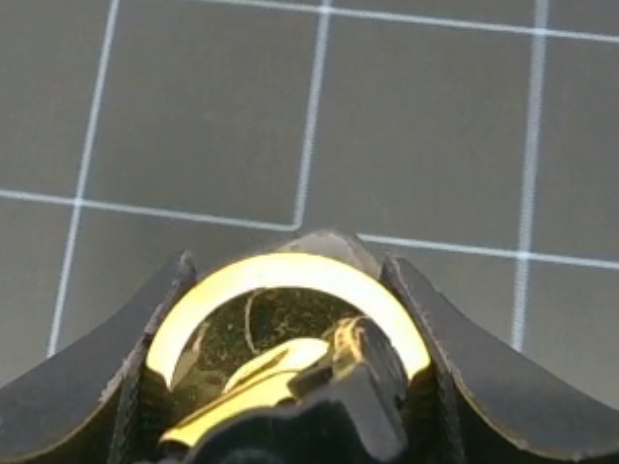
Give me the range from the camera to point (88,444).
7.5 centimetres
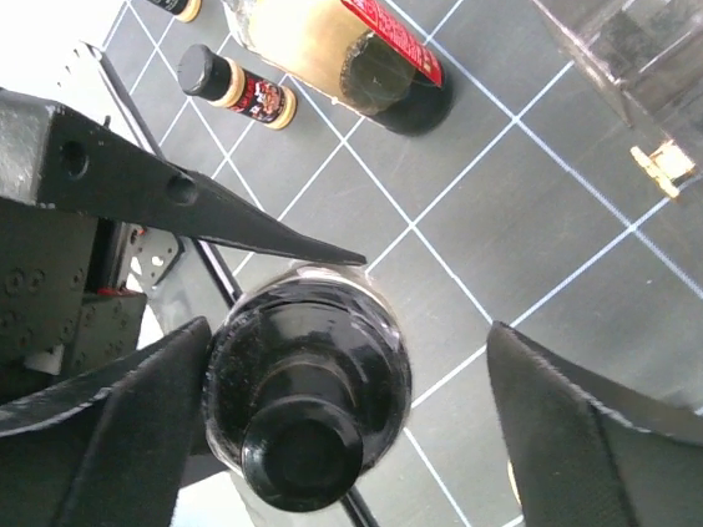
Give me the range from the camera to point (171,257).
54.3 centimetres
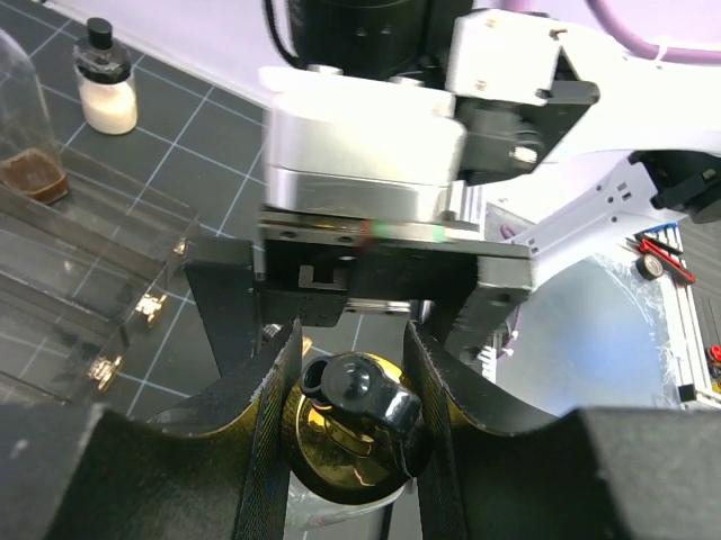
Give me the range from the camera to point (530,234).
47.7 centimetres
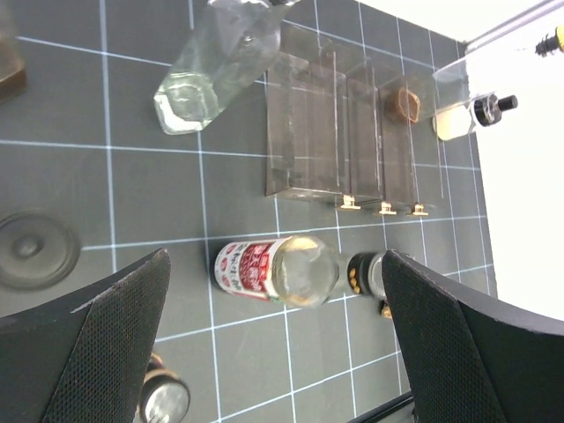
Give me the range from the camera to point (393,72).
65.0 centimetres
